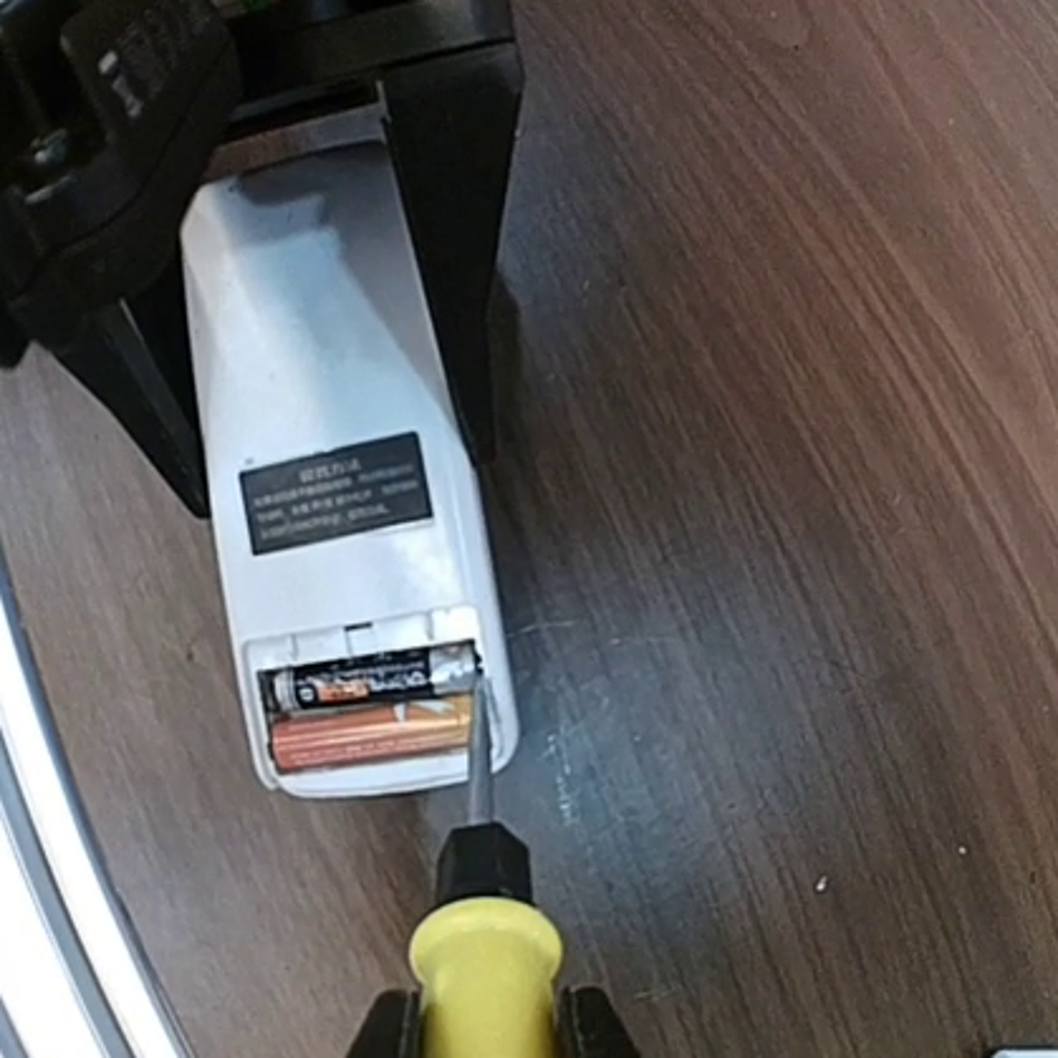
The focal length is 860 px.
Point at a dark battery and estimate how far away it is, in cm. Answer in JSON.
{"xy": [440, 670], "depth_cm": 16.0}
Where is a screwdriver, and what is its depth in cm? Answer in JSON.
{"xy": [483, 955], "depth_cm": 9.1}
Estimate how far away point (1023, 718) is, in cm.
19.5
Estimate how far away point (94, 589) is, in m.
0.188
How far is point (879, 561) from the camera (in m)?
0.200
